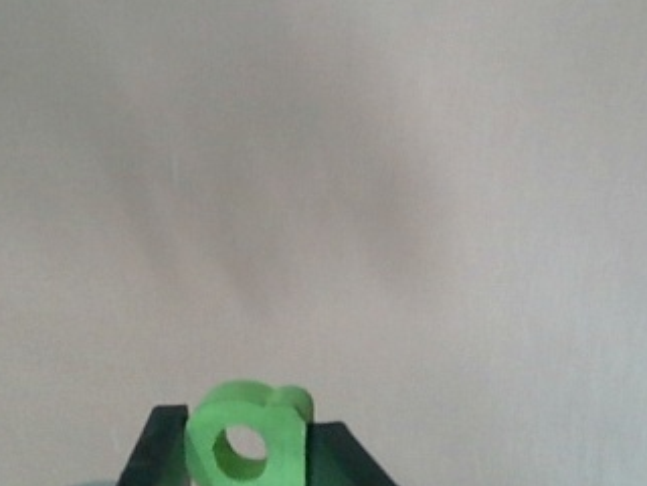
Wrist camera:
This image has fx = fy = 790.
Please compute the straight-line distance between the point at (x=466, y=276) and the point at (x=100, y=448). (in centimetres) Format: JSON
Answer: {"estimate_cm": 12.3}
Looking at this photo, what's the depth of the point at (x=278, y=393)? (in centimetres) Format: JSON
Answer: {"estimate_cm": 15.2}
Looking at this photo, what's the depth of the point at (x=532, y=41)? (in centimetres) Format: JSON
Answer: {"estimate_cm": 21.0}
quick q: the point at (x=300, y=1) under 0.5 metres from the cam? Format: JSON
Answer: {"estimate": true}
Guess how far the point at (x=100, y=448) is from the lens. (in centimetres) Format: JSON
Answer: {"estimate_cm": 24.4}
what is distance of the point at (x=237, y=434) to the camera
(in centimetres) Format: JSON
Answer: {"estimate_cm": 22.1}
